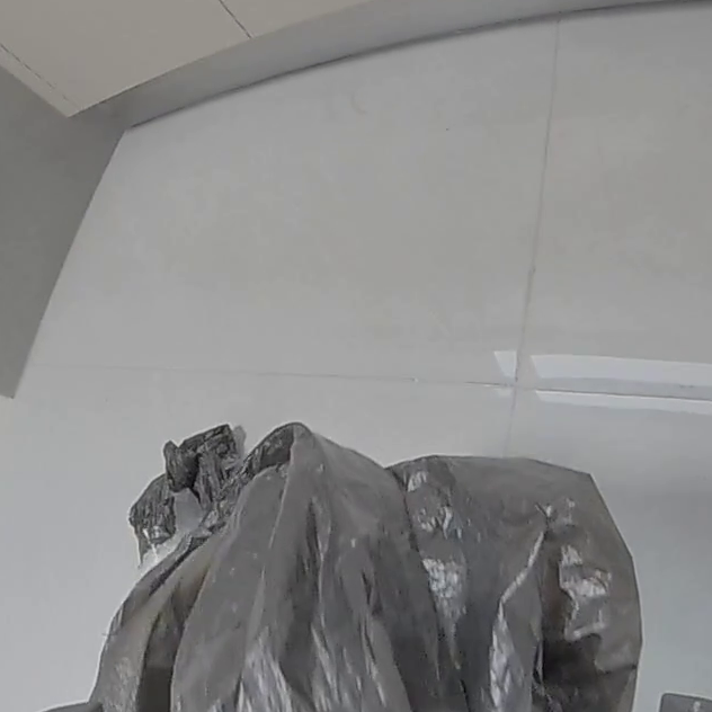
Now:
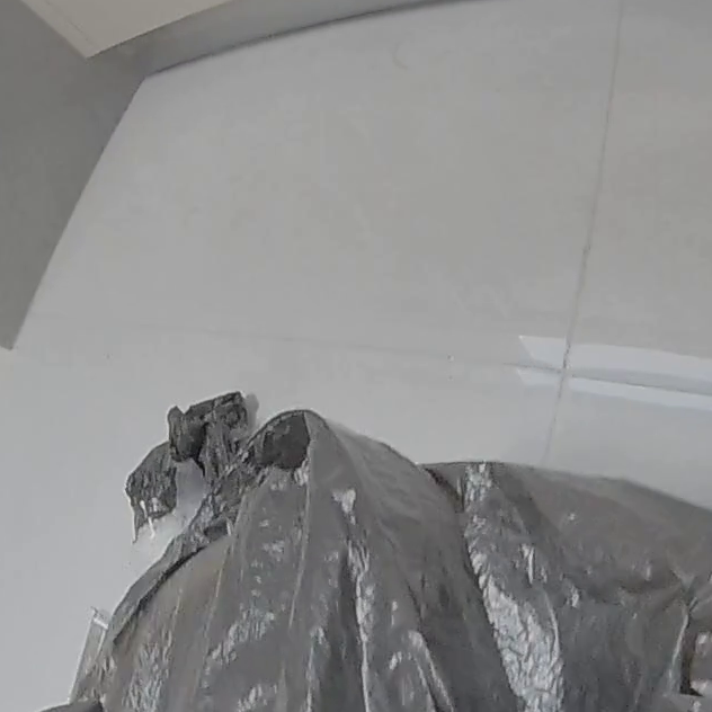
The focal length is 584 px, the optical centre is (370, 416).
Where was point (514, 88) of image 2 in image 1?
[461, 126]
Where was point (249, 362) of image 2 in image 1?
[235, 396]
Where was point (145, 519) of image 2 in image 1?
[149, 545]
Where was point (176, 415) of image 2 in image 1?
[171, 448]
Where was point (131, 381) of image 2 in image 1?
[124, 421]
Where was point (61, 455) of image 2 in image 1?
[66, 494]
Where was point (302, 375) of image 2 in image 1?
[284, 405]
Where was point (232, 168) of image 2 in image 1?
[209, 216]
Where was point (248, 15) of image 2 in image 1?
[215, 70]
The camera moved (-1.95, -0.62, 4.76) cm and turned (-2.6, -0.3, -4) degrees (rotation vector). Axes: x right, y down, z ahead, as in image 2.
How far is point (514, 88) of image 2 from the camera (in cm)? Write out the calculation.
Match in image 1: (461, 126)
Lens distortion: too large to triangulate
Depth by eye ~ 52.6 cm
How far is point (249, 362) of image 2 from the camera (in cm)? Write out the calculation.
Match in image 1: (235, 396)
Lens distortion: small
With the camera's turn undone = (235, 396) rotated by (2.6, 0.3, 4) degrees = (240, 360)
Shift in x = 240 - 249 = -9 px, too small to triangulate
Depth by eye ~ 56.5 cm
